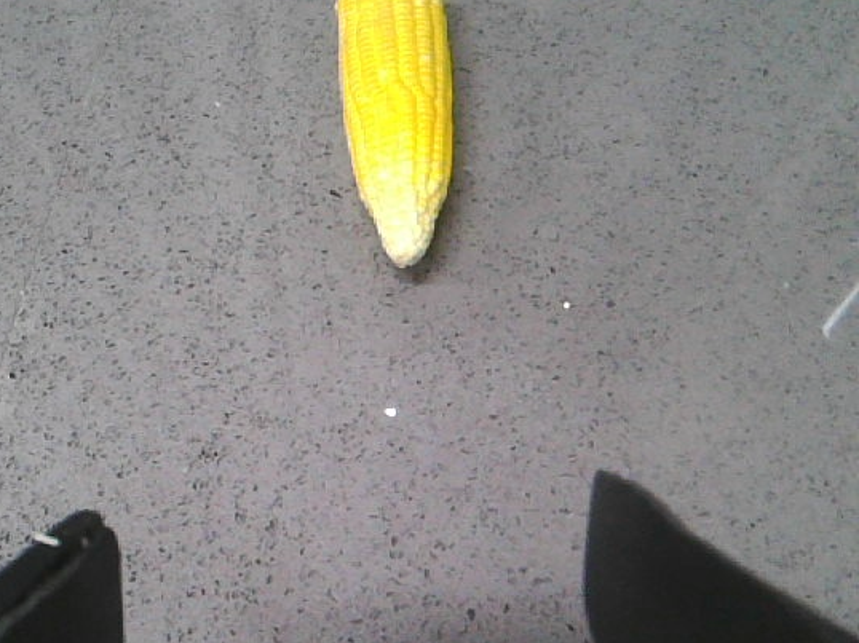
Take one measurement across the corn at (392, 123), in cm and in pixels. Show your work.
Physical span: about 4.4 cm
Edge pixels: (345, 125), (451, 122)
Apparent span = sqrt((451 - 345)^2 + (125 - 122)^2) = 106 px
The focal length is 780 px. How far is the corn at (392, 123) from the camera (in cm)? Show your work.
Depth = focal length * physical span / apparent span = 780 * 4.4 / 106 = 32.4 cm
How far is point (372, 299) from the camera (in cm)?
31.9
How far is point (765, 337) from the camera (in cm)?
31.0
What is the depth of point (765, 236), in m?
0.337
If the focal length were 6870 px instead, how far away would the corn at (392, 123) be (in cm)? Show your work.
Depth = focal length * physical span / apparent span = 6870 * 4.4 / 106 = 285.2 cm
